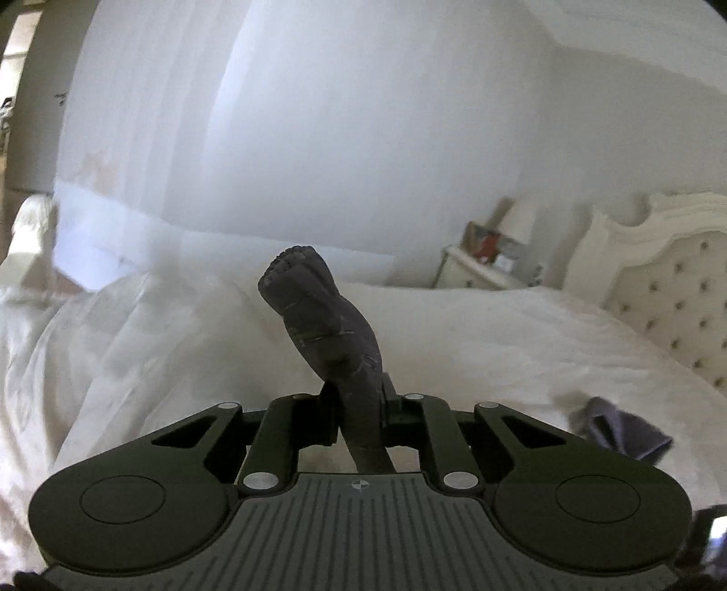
- From the camera, how far is the point at column 230, row 112?
a) 919 cm
b) 91 cm
c) 426 cm
d) 197 cm
- b)
- Camera-to-point at column 434, row 428 range?
a) 5 cm
b) 13 cm
c) 8 cm
d) 20 cm
- c)
- So how far away from us is the point at column 626, row 314 in this picture?
a) 76 cm
b) 122 cm
c) 48 cm
- b)
- Say the depth of the point at column 205, row 254.
a) 112 cm
b) 471 cm
c) 230 cm
- a)
- Which lies at the greater depth: the point at column 262, row 482 or the point at column 541, row 297?
a) the point at column 541, row 297
b) the point at column 262, row 482
- a)
- What's the z-distance of the point at column 179, row 118 from the camera?
a) 51 cm
b) 88 cm
c) 150 cm
- b)
